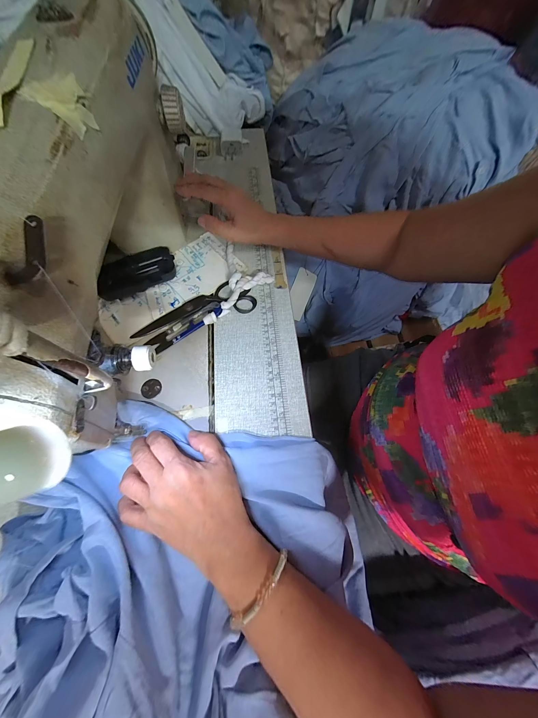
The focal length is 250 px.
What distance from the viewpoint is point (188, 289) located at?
0.36m

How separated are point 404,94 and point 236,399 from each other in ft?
1.82

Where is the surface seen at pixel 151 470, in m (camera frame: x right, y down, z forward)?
(-0.110, 0.104, 0.229)

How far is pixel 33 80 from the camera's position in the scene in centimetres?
15.7

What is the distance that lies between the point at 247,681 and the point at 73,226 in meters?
0.35

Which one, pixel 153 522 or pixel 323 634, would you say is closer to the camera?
pixel 323 634

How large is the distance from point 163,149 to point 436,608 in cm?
73.9

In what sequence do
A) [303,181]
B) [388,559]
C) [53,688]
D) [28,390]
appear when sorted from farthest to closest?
[303,181] > [388,559] > [53,688] > [28,390]

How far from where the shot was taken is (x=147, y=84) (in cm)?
28.2

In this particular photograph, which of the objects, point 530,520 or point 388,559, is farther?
point 388,559

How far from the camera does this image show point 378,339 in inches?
26.27

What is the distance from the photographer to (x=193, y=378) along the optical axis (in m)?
0.31

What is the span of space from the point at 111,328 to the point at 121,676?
32.3 cm

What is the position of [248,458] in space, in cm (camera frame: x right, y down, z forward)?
(-2.3, 10.7, 26.6)

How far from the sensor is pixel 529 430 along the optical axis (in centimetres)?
18.3

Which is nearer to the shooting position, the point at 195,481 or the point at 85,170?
the point at 85,170

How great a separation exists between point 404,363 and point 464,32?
568 mm

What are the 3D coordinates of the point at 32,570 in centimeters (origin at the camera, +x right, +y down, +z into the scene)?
(-19.4, 17.3, 20.1)

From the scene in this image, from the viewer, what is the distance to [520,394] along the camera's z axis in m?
0.19

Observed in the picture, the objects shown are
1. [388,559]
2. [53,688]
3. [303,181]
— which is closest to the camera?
[53,688]

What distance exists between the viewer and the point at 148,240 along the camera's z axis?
13.69 inches

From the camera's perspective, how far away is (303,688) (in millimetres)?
165

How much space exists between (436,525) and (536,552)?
13.1 cm
